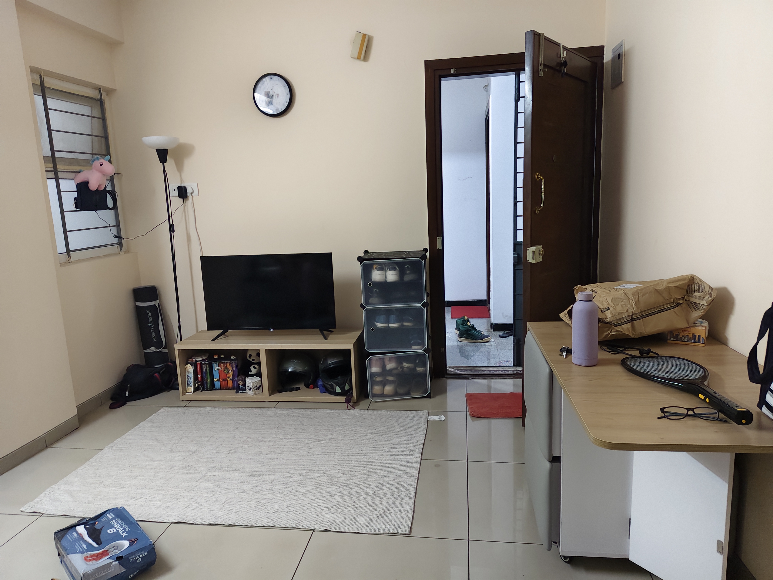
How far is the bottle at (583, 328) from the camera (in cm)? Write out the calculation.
Edges: (585, 291), (585, 365)
Real size across the line of sight: about 23.2 cm
Apparent size = 365 - 291 = 74 px
Focal length: about 540 px
Distance = focal length * real size / apparent size = 540 * 23.2 / 74 = 169.3 cm
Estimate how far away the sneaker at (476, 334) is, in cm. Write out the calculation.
Edges: (457, 336), (491, 338)
Real size across the line of sight: about 30.2 cm
Apparent size = sqrt((491 - 457)^2 + (338 - 336)^2) = 34 px
Distance = focal length * real size / apparent size = 540 * 30.2 / 34 = 479.6 cm
